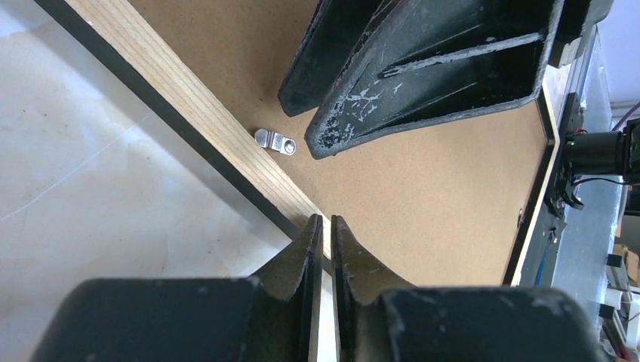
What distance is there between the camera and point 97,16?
9.4 centimetres

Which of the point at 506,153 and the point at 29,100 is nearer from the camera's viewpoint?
the point at 29,100

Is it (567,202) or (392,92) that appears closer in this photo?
(392,92)

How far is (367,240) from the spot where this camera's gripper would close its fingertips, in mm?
55

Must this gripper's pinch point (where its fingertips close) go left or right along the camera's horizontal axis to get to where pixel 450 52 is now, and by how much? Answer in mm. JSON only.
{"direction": "right", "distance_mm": 38}

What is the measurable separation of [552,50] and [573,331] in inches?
4.28

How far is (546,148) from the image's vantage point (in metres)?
0.422

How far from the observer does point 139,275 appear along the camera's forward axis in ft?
0.406

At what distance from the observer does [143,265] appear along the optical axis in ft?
0.409

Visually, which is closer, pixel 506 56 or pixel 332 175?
pixel 506 56

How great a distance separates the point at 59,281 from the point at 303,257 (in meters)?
0.085

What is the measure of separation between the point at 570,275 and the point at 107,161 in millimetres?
682

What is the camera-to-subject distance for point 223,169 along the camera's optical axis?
13.5 cm

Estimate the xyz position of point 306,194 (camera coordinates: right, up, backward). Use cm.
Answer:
(-0.9, -0.7, -16.3)

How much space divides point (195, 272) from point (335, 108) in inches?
3.62

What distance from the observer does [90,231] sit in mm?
113

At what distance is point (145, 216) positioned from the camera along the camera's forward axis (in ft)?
0.408

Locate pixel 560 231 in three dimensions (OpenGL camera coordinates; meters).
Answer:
(0.354, -0.076, -0.486)

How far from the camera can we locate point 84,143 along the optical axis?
11.1 centimetres

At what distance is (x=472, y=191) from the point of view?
0.285 metres

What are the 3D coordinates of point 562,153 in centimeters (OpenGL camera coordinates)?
(34.6, 4.0, -47.0)

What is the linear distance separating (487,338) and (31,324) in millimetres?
136

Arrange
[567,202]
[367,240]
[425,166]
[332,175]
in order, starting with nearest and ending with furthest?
[332,175] → [367,240] → [425,166] → [567,202]

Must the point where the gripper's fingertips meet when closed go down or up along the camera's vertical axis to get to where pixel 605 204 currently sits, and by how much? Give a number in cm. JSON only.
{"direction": "down", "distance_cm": 3.4}

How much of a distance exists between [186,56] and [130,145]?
39 mm

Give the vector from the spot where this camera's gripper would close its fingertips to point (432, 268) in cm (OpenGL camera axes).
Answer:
(8.2, -4.7, -9.8)

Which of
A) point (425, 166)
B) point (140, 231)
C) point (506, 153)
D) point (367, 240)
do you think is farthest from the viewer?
point (506, 153)
